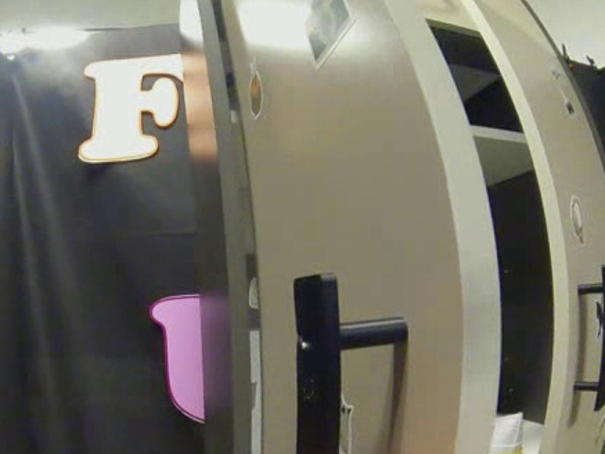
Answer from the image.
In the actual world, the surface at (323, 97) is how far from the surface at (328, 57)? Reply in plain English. It comes to 0.023 metres.
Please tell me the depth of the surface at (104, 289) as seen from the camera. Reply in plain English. Looks like 0.810 metres.
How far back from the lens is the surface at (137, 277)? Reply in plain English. Around 0.837 metres.
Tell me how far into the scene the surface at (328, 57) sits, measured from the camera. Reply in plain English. About 0.187 metres.
